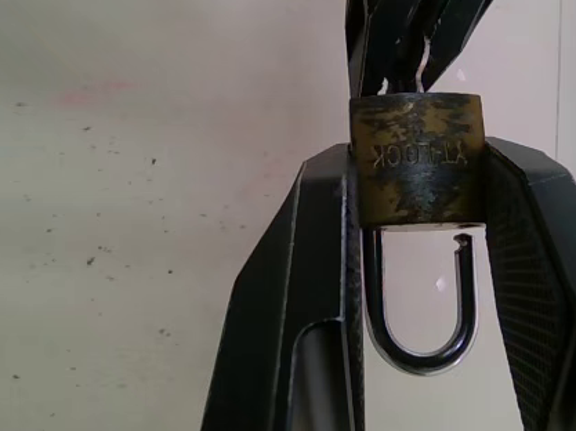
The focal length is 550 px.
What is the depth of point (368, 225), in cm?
9.4
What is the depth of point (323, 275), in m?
0.07
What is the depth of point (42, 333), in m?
0.12
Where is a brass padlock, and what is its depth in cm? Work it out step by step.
Location: (417, 142)
Endpoints: (416, 94), (419, 224)
Size in pixels = √((419 - 416)² + (224 - 94)²) = 130 px
Real size ≈ 2.2 cm
Distance = focal length × real size / size in pixels = 550 × 2.2 / 130 = 9.3 cm
